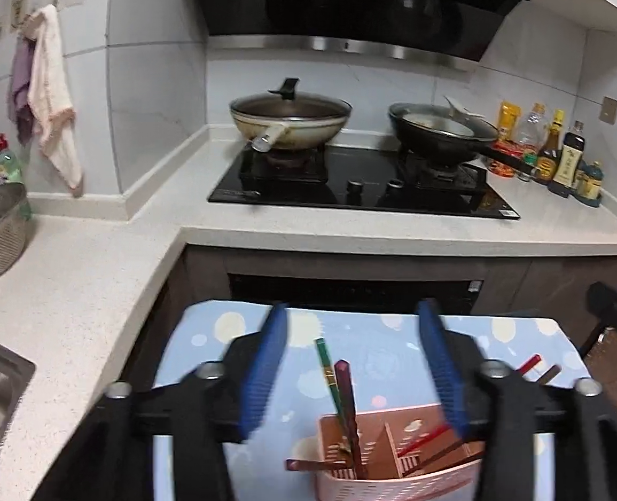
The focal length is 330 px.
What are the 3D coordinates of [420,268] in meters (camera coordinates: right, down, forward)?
(0.241, 0.042, 0.682)

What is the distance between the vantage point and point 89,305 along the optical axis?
0.426 m

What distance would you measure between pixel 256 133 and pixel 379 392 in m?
0.609

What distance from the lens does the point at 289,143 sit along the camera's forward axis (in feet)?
2.464

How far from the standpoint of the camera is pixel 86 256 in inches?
20.59

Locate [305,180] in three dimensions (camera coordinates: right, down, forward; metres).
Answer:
(-0.009, -0.174, 0.814)

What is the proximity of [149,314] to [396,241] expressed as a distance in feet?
1.558

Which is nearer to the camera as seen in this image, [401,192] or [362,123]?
[401,192]

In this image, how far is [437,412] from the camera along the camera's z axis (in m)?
0.258

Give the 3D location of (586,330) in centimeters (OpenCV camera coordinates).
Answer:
(99.8, 32.9, 86.2)

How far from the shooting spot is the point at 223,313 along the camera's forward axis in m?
0.506

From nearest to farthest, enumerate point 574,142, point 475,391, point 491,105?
point 475,391 → point 574,142 → point 491,105

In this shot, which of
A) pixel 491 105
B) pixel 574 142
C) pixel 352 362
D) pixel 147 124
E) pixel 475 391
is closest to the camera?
pixel 475 391

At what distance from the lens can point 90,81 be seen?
468 millimetres

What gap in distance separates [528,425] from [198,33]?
113.0 centimetres

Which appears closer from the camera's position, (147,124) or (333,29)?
(147,124)

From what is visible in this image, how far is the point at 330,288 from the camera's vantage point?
2.360 feet

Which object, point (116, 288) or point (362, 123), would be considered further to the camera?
point (362, 123)

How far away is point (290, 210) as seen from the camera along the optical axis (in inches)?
27.51

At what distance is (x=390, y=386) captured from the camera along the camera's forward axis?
1.385 ft

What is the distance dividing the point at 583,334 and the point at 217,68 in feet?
5.366

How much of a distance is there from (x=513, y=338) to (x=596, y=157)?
0.964 metres

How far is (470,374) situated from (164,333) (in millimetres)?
539
